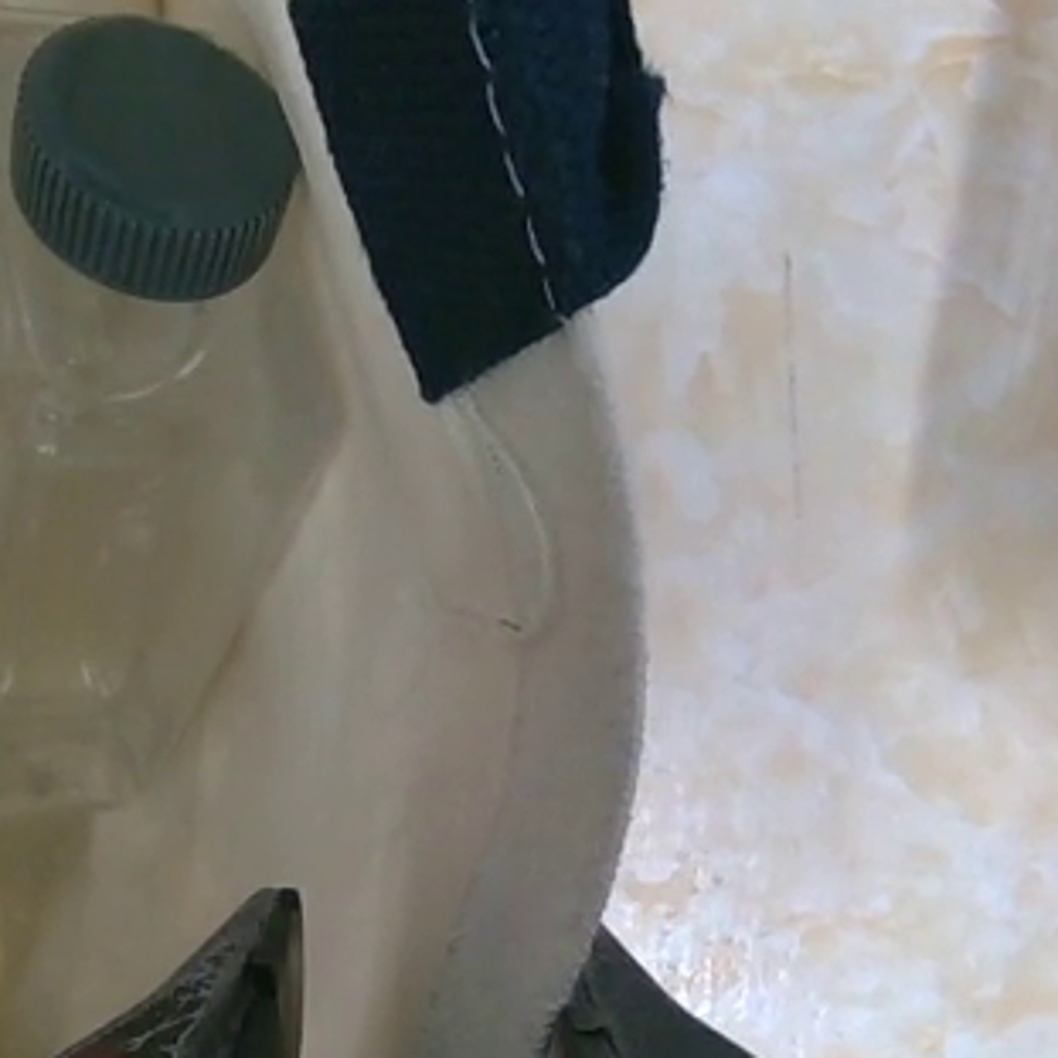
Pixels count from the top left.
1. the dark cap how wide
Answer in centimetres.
Approx. 3 centimetres
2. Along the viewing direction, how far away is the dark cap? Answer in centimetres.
Approx. 16 centimetres
